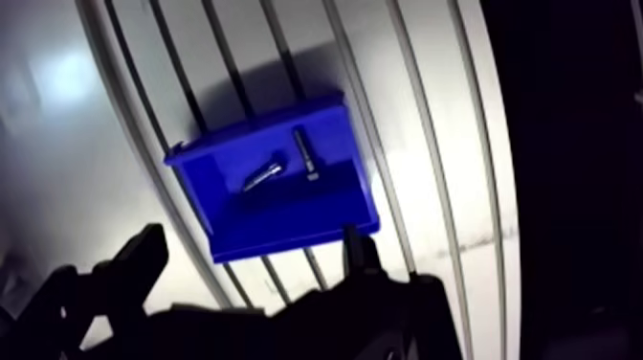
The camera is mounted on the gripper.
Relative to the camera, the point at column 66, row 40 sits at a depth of 29.5 cm.
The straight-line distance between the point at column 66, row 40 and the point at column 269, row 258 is 32.8 cm.
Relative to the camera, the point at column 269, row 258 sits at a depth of 39.3 cm.
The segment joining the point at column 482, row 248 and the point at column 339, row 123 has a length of 20.3 cm.
